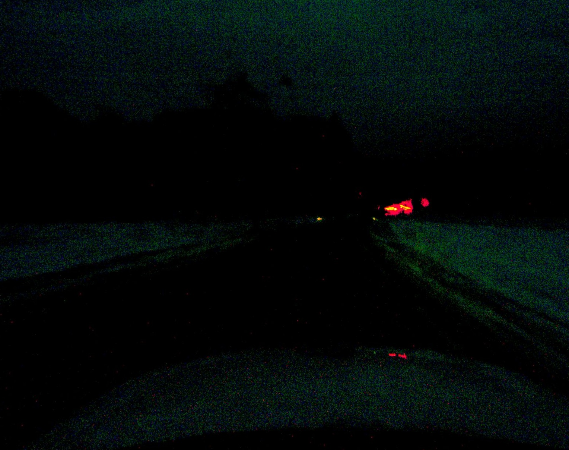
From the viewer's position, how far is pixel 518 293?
23.4ft

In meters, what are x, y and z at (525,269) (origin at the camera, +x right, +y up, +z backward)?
(7.76, -1.40, -10.96)

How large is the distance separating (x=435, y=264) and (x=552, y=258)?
673 cm

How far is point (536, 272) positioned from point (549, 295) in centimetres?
412

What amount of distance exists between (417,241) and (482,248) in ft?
11.3

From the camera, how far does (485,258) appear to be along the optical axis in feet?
44.3

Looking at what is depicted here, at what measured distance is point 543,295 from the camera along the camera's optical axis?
6.86m

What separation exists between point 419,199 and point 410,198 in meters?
0.28

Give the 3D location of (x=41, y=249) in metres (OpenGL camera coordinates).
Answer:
(-9.58, -0.92, -15.53)

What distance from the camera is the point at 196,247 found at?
17.1 metres

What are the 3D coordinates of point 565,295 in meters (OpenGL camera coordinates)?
(5.79, -1.42, -6.96)

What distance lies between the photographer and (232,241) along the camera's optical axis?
69.2 feet

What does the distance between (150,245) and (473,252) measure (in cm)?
1454

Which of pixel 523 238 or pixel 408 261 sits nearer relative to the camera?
pixel 408 261

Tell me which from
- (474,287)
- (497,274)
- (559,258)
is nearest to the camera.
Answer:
(474,287)

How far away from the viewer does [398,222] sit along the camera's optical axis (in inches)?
391

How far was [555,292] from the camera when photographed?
7.23 metres

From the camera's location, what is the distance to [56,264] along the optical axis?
11772mm

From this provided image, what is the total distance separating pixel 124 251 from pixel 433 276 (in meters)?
11.3

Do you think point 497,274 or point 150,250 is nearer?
point 497,274

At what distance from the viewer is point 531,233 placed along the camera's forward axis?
27852 mm

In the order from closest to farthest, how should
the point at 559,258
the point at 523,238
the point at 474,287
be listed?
the point at 474,287
the point at 559,258
the point at 523,238
